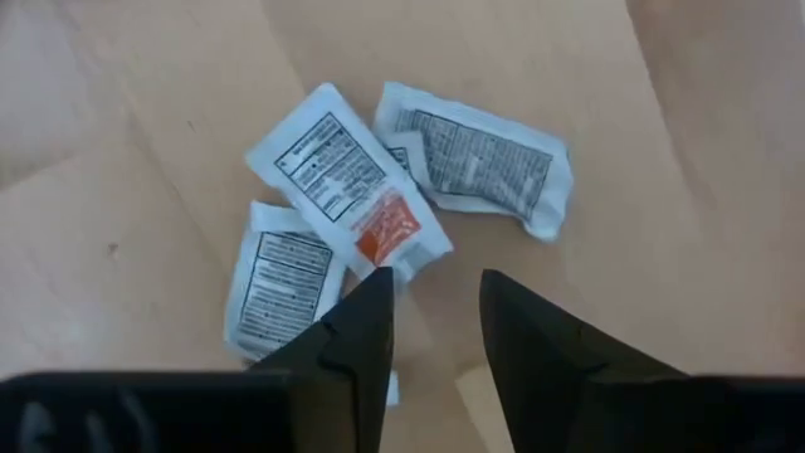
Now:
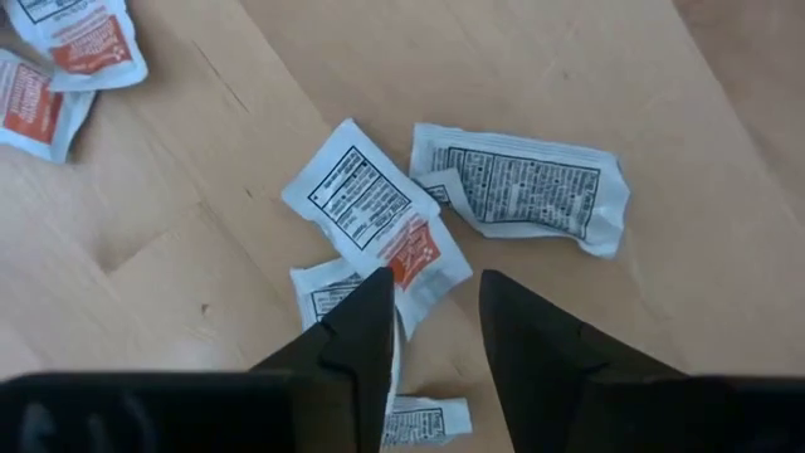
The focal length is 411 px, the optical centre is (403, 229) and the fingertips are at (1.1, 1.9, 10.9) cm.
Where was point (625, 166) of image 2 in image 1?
[572, 156]
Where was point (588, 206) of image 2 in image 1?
[536, 189]
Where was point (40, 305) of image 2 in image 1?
out of view
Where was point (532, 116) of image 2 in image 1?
[495, 92]
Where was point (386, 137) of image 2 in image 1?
[352, 89]
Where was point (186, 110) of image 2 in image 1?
[129, 17]
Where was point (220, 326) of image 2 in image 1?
[130, 273]
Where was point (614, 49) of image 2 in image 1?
[575, 46]
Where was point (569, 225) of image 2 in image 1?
[517, 205]
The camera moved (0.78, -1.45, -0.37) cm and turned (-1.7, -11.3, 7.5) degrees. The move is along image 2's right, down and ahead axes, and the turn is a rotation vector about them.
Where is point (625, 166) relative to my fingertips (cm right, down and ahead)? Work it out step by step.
Match in image 1: (572, 156)
Lens distortion: small
Without the rotation = (572, 156) rotated by (1.7, 11.3, -7.5) degrees = (664, 105)
Disparity in y = 105 - 166 = -61 px
Pixels from centre = 105 - 229 = -124 px
Depth = (focal length · move down - pixels from centre · move ahead) / disparity = (411 · (-1.45) - (-124) · (-0.37)) / (-61) = (-595.95 - 45.88) / (-61) = -641.83 / (-61) = 10.5 cm
Right of the camera = (x - centre x) · depth / focal length = (625 - 403) · 10.5 / 411 = 5.7 cm
Down from the camera = (y - centre y) · depth / focal length = (166 - 229) · 10.5 / 411 = -1.6 cm
Offset = (right, down, depth) - fingertips = (5.7, -1.6, 10.5) - (1.1, 1.9, 10.9) = (4.6, -3.5, -0.4) cm
If I closed now, would that point be between the fingertips? no
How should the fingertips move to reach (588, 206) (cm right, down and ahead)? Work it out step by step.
Match in image 1: (536, 189)
Lens distortion: small
Without the rotation = (536, 189) rotated by (1.7, 11.3, -7.5) degrees = (625, 148)
Disparity in y = 148 - 206 = -58 px
Pixels from centre = 148 - 229 = -81 px
Depth = (focal length · move down - pixels from centre · move ahead) / disparity = (411 · (-1.45) - (-81) · (-0.37)) / (-58) = (-595.95 - 29.97) / (-58) = -625.92 / (-58) = 10.8 cm
Right of the camera = (x - centre x) · depth / focal length = (588 - 403) · 10.8 / 411 = 4.9 cm
Down from the camera = (y - centre y) · depth / focal length = (206 - 229) · 10.8 / 411 = -0.6 cm
Offset = (right, down, depth) - fingertips = (4.9, -0.6, 10.8) - (1.1, 1.9, 10.9) = (3.8, -2.5, -0.1) cm
If I closed now, would that point be between the fingertips? no
